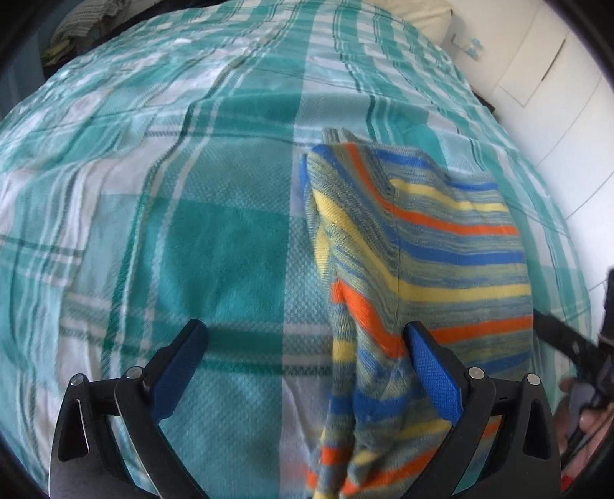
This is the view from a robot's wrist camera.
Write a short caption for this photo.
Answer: Striped knit fabric on a plaid-covered bed
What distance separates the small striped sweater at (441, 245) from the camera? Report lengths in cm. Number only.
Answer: 14.0
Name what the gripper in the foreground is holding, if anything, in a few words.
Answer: Nothing; its jaws are open
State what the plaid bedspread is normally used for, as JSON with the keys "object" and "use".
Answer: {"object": "plaid bedspread", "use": "covering a bed"}
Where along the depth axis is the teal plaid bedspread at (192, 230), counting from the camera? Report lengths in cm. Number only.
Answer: 11.9
